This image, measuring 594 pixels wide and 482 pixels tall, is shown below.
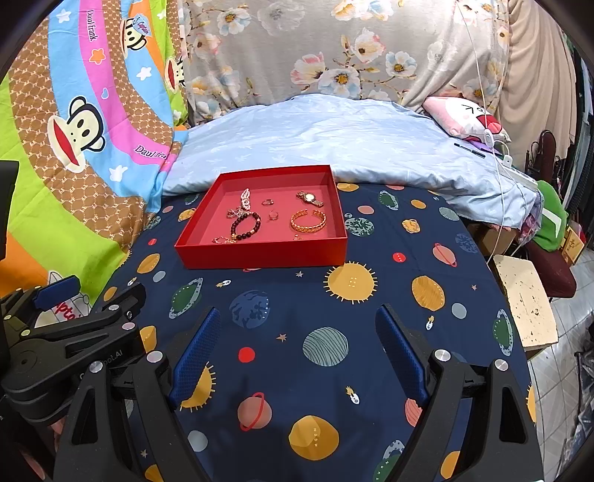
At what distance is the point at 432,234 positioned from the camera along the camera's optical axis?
0.35 m

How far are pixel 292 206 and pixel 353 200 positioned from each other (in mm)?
120

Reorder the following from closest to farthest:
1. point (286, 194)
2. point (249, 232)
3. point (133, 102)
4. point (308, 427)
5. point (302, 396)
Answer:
point (308, 427), point (302, 396), point (249, 232), point (286, 194), point (133, 102)

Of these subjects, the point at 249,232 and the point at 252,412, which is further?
the point at 249,232

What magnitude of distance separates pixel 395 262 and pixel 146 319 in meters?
0.37

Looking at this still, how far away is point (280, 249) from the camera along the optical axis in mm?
296

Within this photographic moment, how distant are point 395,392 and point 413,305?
4.52 inches

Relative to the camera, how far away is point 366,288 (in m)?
0.28

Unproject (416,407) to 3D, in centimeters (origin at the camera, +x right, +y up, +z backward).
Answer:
(11.9, -16.0, -16.9)

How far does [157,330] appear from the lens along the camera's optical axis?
25.2cm

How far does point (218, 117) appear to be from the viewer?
1.07 meters

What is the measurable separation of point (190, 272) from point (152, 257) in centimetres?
10.8

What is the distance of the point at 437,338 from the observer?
222mm

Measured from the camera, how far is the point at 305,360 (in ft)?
0.73

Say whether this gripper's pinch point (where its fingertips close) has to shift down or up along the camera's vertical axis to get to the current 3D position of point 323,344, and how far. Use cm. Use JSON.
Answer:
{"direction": "down", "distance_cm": 6.8}

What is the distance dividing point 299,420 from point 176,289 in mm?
244

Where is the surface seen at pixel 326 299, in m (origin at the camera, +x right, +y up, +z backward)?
(0.035, -0.062, -0.278)

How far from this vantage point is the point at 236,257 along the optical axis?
0.31 m

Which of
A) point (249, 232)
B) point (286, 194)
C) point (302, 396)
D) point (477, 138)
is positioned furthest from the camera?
point (477, 138)

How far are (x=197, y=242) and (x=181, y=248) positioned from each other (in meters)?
0.07

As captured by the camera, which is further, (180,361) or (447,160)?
(447,160)

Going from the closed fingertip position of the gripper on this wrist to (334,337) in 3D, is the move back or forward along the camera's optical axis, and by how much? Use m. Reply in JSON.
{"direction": "forward", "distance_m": 0.112}

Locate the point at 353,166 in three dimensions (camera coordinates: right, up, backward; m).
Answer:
(0.123, 0.184, -0.477)

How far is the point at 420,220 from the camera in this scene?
385mm

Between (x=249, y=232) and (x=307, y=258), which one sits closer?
(x=307, y=258)

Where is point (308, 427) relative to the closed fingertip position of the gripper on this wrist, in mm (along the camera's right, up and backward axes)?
(8, -133, -41)

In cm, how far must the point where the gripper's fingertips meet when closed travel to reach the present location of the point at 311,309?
14.7
